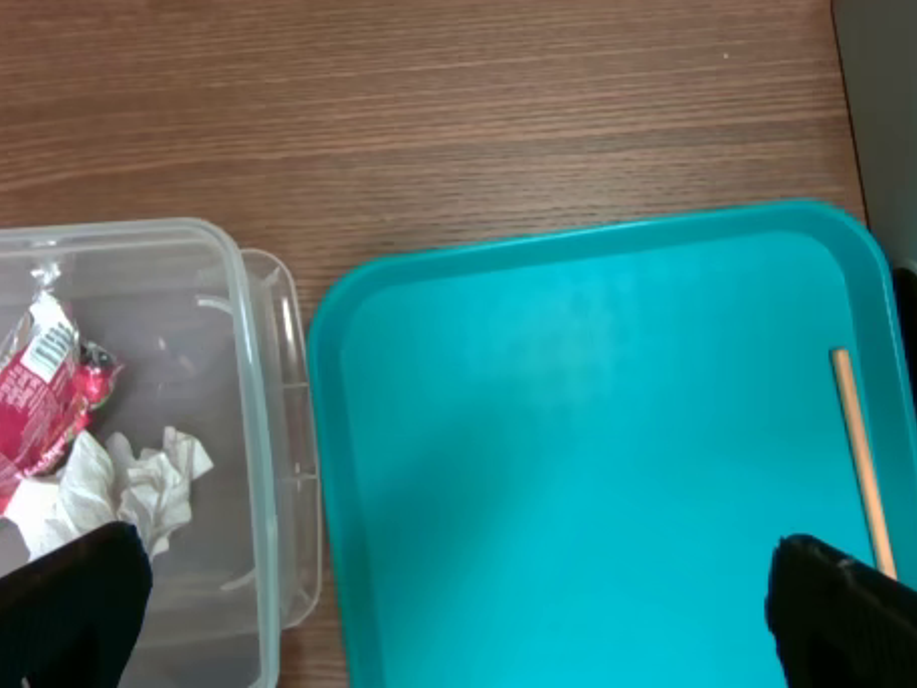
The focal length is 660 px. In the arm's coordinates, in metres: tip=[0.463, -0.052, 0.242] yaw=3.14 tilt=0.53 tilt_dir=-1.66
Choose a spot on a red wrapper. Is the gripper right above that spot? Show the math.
Red wrapper: at (7, 417)
Spot straight below the gripper: (433, 426)
Offset right in the picture ≈ -0.197 m
Offset up in the picture ≈ 0.005 m
Picture right, in the arm's axes = (cos(yaw), sin(yaw)) = (cos(3.14), sin(3.14)) = (-1.000, 0.002)
Picture up, in the arm's axes = (-sin(yaw), cos(yaw)) = (-0.002, -1.000)
Move = offset right × picture right + offset up × picture up = -0.197 × (-1.000, 0.002) + 0.005 × (-0.002, -1.000) = (0.197, -0.005) m
Goal = tip + move = (0.463, -0.052) + (0.197, -0.005) = (0.660, -0.057) m
Length of the move = √(0.197² + (-0.005)²) = 0.197 m
Lined up (within 0.02 m)? 0.197 ≥ 0.02, so no
